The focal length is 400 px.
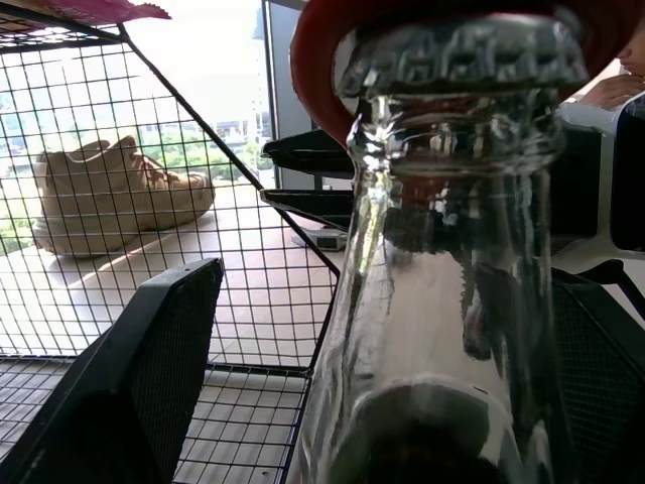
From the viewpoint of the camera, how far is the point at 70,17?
16.8 centimetres

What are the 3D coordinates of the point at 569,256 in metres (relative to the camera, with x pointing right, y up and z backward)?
(0.090, -0.005, -0.148)

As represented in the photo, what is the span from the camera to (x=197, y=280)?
82 millimetres

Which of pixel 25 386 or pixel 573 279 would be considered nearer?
pixel 573 279

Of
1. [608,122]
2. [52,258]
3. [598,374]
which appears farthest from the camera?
[52,258]

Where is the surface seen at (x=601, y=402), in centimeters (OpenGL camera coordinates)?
(4.3, -2.5, -6.2)

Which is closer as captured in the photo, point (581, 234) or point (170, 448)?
point (170, 448)

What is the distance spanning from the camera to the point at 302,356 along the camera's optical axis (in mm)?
269

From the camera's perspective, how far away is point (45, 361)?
0.913ft

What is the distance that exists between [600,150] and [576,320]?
85 mm

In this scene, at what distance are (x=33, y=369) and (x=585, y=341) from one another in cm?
32.4

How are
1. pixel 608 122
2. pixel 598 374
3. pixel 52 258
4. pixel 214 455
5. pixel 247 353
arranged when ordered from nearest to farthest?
1. pixel 598 374
2. pixel 608 122
3. pixel 214 455
4. pixel 247 353
5. pixel 52 258

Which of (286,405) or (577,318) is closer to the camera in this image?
(577,318)

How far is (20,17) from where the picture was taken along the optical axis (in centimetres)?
15.3

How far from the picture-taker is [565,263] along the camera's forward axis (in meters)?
0.152

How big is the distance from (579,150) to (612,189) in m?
0.016

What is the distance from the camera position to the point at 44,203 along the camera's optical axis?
1.436ft

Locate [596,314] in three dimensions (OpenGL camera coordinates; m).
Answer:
(0.046, -0.012, -0.068)

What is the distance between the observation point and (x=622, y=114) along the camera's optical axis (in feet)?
0.425

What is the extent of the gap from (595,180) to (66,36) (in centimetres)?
23.7

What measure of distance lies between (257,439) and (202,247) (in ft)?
1.056

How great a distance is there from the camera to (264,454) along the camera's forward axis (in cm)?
19.5
